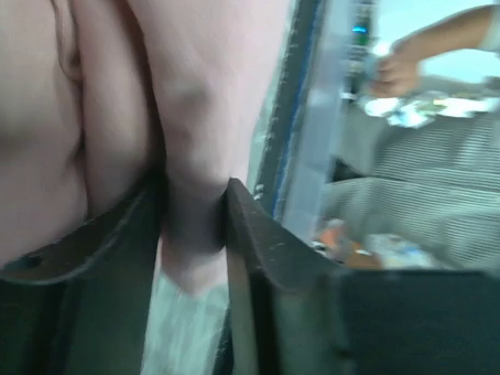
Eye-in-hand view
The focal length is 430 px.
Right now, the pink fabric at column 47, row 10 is 7 centimetres from the gripper tips.
